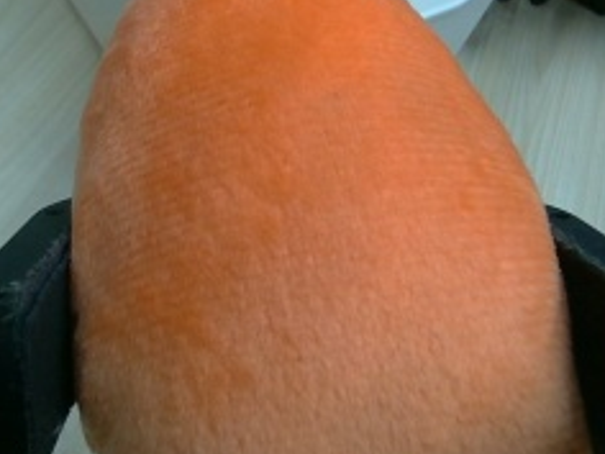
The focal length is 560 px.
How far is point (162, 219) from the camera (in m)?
0.07
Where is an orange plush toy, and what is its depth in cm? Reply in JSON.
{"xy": [321, 339], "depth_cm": 6.0}
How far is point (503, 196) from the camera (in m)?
0.07
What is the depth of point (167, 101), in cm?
7.3
